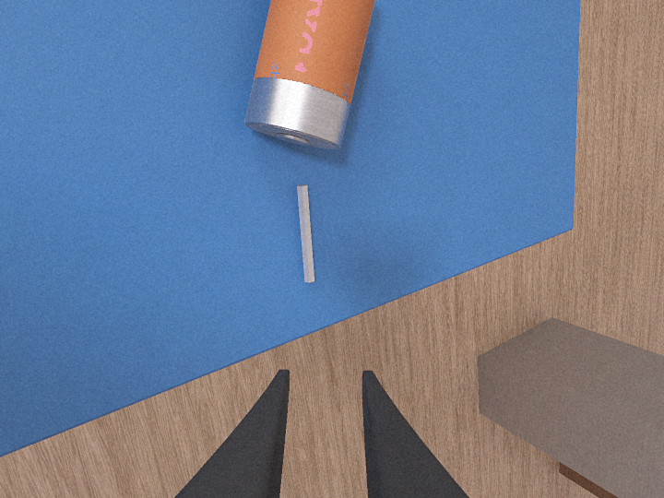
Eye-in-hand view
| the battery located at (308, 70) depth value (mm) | 146 |
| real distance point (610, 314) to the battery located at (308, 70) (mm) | 2067 |
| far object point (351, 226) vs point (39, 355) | point (351, 226) |
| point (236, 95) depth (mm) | 167 |
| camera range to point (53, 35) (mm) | 136 |
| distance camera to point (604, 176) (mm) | 1669 |
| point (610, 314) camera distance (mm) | 1879 |
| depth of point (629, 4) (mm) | 1551 |
